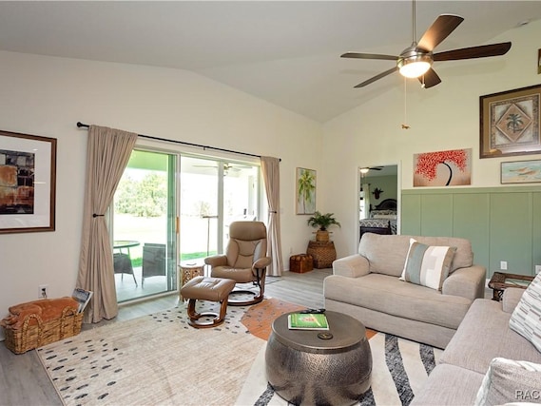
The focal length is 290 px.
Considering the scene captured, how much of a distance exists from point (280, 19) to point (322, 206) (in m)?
4.37

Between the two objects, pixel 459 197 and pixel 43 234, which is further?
pixel 459 197

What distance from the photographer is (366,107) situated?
5.87 m

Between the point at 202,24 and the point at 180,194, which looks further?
the point at 180,194

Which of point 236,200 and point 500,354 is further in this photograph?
point 236,200

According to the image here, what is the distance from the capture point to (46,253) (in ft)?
10.1

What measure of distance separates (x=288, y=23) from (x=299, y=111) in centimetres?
296

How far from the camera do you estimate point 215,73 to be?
4298 mm

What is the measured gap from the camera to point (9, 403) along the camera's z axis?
189 centimetres

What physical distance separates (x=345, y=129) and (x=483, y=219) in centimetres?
312

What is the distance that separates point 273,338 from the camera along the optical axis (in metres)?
1.87

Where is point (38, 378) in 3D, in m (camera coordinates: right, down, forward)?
(-1.68, 1.28, 2.15)

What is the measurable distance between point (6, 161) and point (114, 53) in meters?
1.54

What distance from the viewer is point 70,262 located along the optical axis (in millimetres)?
3223

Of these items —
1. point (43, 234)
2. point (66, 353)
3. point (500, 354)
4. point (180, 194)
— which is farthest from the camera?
point (180, 194)

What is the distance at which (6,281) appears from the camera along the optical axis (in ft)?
9.34

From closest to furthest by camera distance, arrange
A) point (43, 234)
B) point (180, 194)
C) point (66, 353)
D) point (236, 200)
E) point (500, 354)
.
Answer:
point (500, 354), point (66, 353), point (43, 234), point (180, 194), point (236, 200)

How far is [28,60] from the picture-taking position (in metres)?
2.95

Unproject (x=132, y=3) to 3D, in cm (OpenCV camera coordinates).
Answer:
(-112, -163, 239)

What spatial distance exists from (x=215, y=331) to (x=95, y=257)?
62.8 inches

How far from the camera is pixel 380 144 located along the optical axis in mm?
5685

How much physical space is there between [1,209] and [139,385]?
2.17 metres

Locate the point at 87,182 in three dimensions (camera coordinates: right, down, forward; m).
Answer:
(-2.01, -0.23, 3.26)
